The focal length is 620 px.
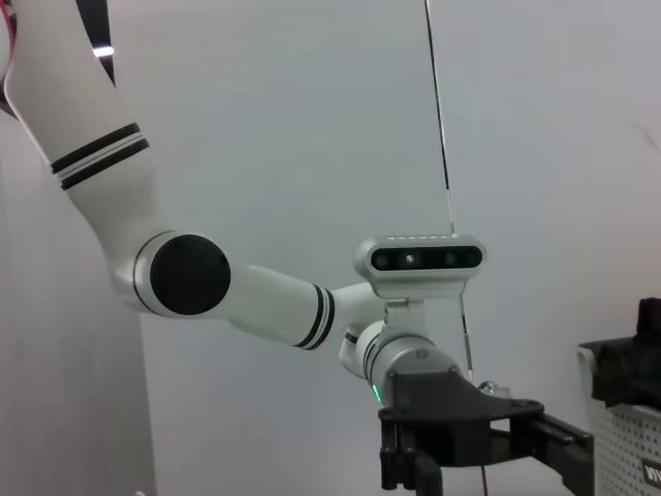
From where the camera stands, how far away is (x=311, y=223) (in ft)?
2.502

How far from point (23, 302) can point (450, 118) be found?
1.717 m

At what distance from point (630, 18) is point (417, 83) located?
254mm

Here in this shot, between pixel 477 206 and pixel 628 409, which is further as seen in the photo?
pixel 477 206

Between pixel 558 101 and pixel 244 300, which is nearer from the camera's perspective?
pixel 244 300

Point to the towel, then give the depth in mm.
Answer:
(631, 357), 528 mm

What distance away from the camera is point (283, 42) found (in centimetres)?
77.2

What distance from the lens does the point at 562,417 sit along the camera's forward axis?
2.375ft

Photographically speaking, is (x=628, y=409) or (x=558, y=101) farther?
(x=558, y=101)

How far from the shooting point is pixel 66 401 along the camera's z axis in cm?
218.3

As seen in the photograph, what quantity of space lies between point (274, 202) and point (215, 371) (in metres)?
0.218

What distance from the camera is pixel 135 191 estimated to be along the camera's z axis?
18.87 inches

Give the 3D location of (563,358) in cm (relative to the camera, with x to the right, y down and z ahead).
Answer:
(26.1, 12.6, 72.9)

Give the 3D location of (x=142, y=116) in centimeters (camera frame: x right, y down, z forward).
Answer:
(-24.5, -16.7, 78.7)

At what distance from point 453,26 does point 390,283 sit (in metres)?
0.409

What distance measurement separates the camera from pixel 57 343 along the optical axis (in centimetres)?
217.4

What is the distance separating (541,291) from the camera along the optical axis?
734mm

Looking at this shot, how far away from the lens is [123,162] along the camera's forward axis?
1.543 feet
